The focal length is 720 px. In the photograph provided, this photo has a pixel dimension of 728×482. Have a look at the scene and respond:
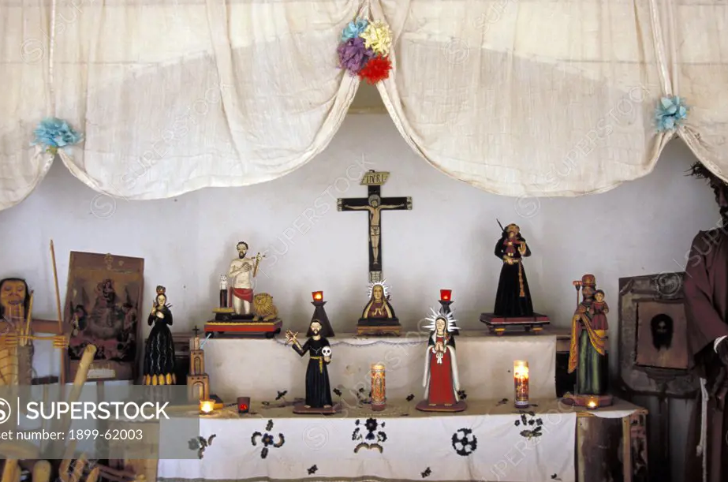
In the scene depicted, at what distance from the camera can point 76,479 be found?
3.71 meters

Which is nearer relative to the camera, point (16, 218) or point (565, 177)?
point (565, 177)

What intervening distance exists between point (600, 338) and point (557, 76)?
1.46 metres

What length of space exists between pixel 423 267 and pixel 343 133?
3.29ft

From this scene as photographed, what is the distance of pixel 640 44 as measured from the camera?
3.67 m

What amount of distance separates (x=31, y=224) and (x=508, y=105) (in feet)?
9.85

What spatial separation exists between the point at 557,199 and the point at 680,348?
3.83ft

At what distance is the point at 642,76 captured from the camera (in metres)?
3.65

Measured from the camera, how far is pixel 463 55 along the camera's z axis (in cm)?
365

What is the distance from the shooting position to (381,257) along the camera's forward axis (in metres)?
4.62

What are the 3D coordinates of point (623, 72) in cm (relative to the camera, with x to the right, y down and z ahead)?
(132, -86, 366)

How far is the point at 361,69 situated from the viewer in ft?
11.6

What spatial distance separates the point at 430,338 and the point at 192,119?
69.9 inches

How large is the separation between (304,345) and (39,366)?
168 centimetres

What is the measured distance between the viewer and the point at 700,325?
3813mm

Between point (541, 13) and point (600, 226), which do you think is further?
point (600, 226)

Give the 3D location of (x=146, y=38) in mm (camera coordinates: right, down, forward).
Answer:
(-1106, -1030, 3681)

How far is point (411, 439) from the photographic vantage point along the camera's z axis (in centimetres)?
386

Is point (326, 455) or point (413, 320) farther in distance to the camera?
point (413, 320)

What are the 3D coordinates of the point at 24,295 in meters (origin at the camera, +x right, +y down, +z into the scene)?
(-1.97, 0.32, 4.21)

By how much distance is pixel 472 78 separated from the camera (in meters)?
3.63
